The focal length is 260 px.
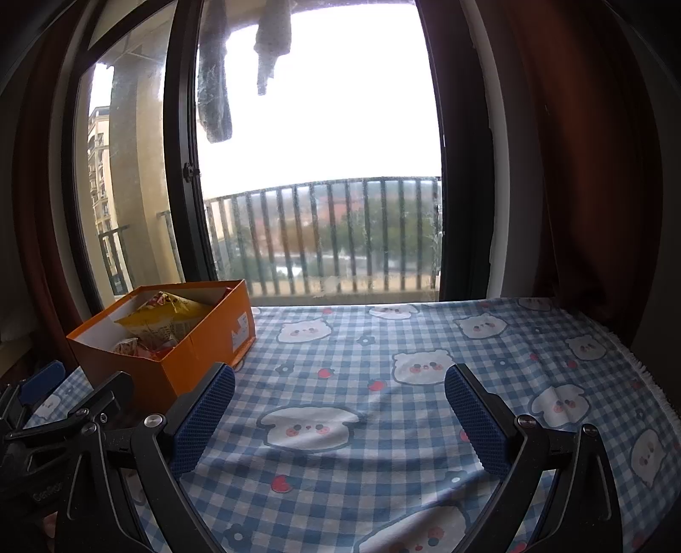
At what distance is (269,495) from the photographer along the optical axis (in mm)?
195

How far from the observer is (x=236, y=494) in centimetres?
19.2

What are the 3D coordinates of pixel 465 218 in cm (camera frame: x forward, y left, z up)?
(60.6, -32.9, 18.9)

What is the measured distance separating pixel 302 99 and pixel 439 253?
58.6 centimetres

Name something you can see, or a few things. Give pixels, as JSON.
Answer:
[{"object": "fringe", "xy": [651, 383]}]

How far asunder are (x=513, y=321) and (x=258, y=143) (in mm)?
773

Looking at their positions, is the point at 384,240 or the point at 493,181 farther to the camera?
the point at 384,240

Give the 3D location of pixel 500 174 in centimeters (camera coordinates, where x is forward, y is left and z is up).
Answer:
(48.7, -38.1, 27.6)

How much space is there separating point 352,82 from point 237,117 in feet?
1.121

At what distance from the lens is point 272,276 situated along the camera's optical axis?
0.806 m

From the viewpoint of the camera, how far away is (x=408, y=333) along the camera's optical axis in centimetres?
45.1

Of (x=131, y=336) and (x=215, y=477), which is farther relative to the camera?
(x=131, y=336)

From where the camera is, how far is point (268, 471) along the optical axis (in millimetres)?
222

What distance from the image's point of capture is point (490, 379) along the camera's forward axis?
1.031ft

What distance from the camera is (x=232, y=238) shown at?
76.1 cm

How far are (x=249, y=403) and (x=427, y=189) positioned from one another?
2.139 feet

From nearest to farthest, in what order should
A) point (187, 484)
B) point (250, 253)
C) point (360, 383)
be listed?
1. point (187, 484)
2. point (360, 383)
3. point (250, 253)

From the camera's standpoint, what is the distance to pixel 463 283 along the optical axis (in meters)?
0.672
